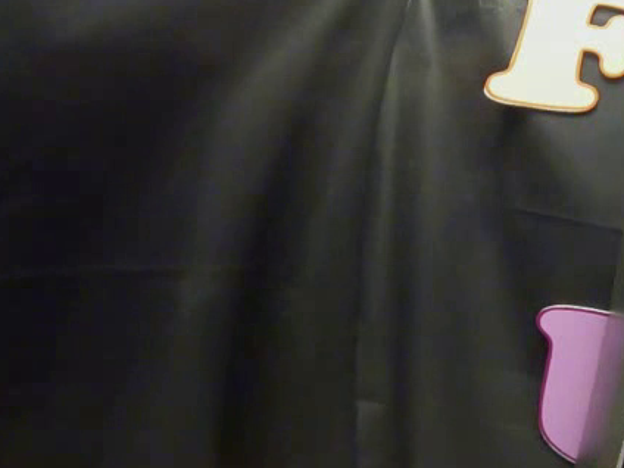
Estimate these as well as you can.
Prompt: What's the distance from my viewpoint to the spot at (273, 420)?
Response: I'd say 51.9 cm.

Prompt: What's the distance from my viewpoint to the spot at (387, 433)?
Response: I'd say 62.4 cm.

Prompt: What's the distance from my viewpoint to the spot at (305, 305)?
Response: I'd say 56.3 cm.

